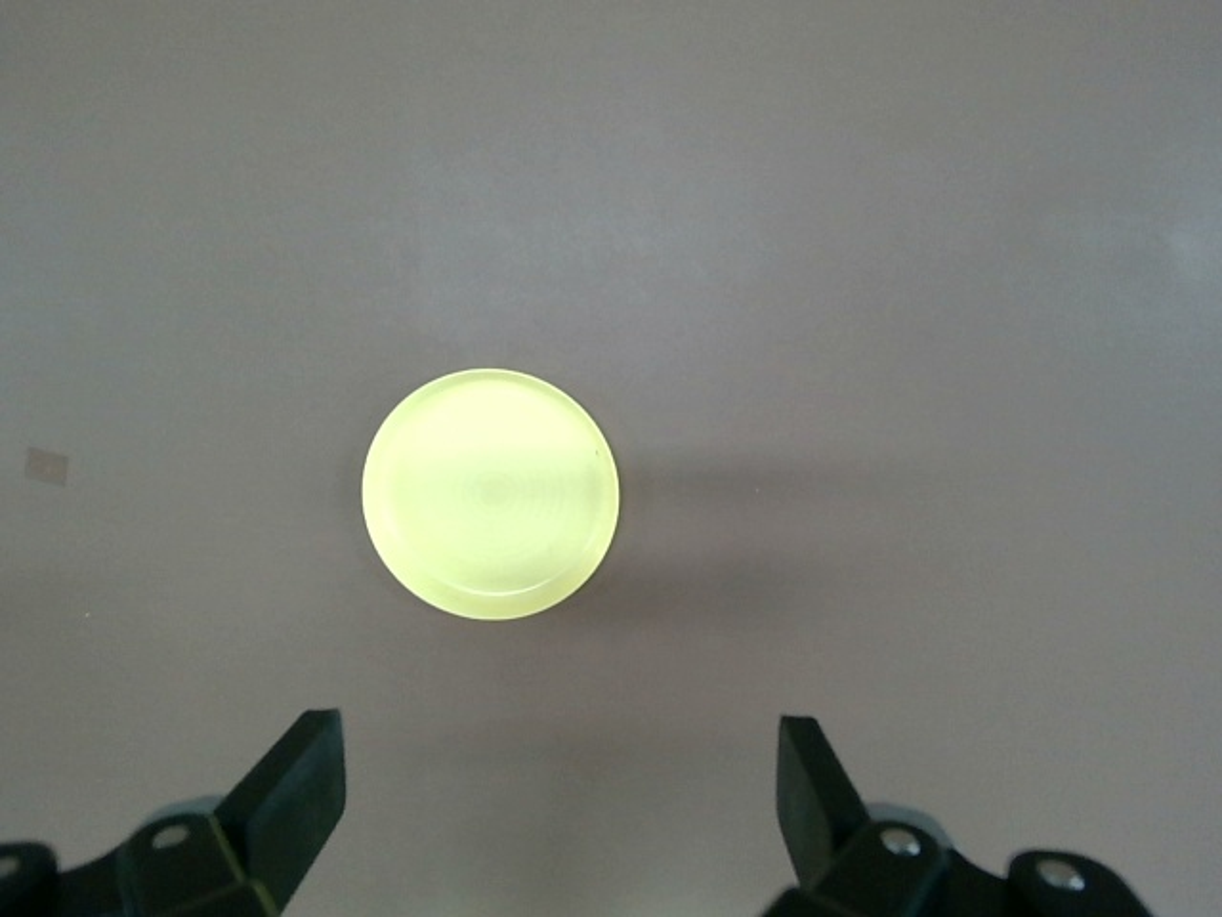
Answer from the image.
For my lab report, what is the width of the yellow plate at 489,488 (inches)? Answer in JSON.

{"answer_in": 7.3}

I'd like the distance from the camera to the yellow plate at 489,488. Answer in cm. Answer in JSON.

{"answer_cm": 54.8}

